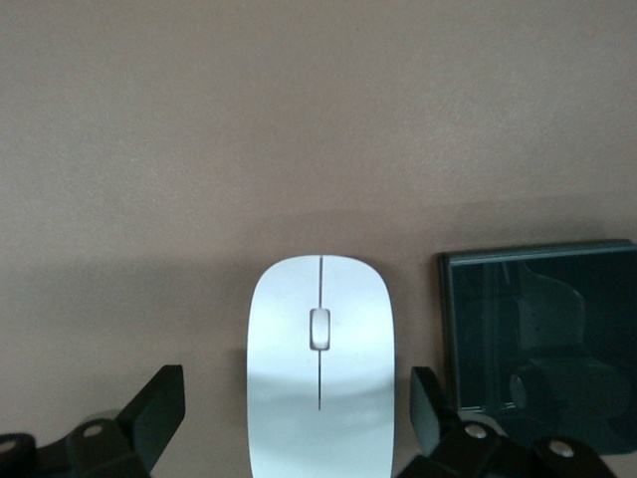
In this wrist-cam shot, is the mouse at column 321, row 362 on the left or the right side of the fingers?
Pretty sure it's right.

